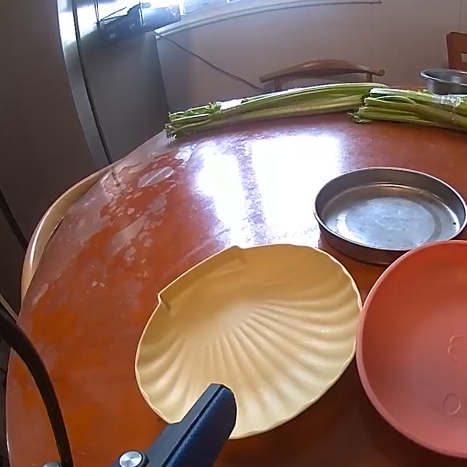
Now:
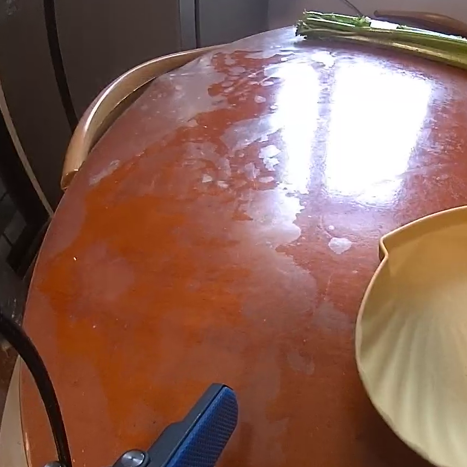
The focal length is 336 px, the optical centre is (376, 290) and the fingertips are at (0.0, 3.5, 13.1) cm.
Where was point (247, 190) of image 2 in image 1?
[115, 284]
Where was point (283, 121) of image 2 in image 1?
[145, 224]
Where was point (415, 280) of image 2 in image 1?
[195, 313]
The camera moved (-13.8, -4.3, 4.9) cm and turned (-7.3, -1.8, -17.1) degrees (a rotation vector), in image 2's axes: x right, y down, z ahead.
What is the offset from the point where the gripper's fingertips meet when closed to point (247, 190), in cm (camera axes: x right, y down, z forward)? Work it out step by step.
In image 1: (115, 284)
Lens distortion: too large to triangulate
Depth ≈ 19.7 cm
Right of the camera ≈ -8.3 cm
Down from the camera ≈ -6.4 cm
From the fingertips = (right, down, depth) - fingertips = (-8.3, -6.4, 19.7) - (0.0, 3.5, 13.1) = (-8.3, -9.9, 6.6) cm
Between the fingers? no
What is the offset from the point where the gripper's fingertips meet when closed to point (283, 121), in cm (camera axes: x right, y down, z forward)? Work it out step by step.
In image 1: (145, 224)
Lens distortion: too large to triangulate
Depth ≈ 25.1 cm
Right of the camera ≈ -7.9 cm
Down from the camera ≈ -14.2 cm
From the fingertips = (right, down, depth) - fingertips = (-7.9, -14.2, 25.1) - (0.0, 3.5, 13.1) = (-7.9, -17.7, 12.0) cm
Between the fingers? no
